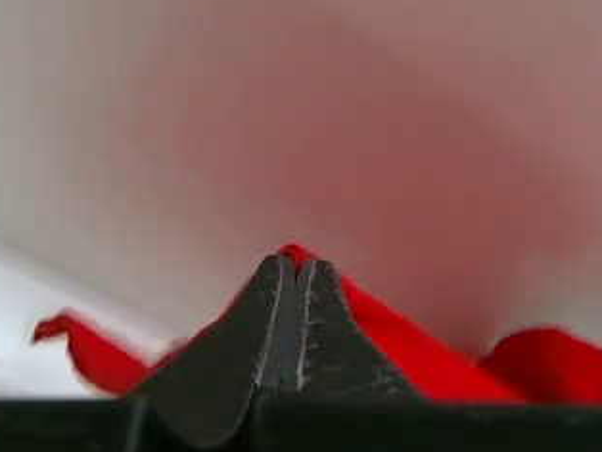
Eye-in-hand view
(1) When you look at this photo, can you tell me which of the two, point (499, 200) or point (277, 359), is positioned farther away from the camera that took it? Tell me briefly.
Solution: Point (499, 200), by depth.
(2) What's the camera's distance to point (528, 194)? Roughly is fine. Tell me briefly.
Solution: It's about 57 centimetres away.
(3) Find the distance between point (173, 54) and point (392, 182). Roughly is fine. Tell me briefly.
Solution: Roughly 19 centimetres in a straight line.
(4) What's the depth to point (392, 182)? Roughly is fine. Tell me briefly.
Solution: Its depth is about 58 centimetres.
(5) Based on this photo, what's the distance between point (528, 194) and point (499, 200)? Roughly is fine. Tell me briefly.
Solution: roughly 2 centimetres
